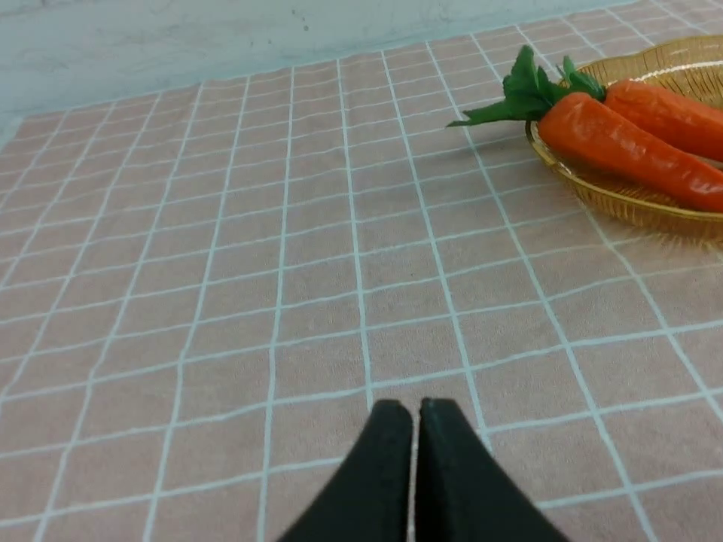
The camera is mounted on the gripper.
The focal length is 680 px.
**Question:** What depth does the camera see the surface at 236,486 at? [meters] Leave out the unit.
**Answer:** 0.291

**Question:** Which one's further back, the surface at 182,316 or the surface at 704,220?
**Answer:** surface at 182,316

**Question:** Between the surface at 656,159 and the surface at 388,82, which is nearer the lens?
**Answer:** surface at 656,159

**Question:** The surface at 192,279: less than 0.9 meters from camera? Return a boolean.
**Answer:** true

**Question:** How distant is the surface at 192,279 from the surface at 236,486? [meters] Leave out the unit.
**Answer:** 0.175

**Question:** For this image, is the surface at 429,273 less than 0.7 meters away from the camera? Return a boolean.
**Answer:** true

